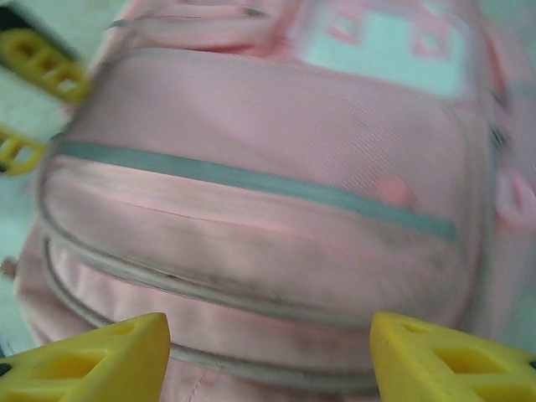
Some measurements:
Q: How far forward, along the gripper's axis, is the pink backpack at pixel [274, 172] from the tips of the jaws?
(1) 10 centimetres (2) 18 centimetres
A: 1
Q: to point at the pink backpack how must the gripper move in left right and up down
Use cm.
A: Right by 0 centimetres / up by 1 centimetre.
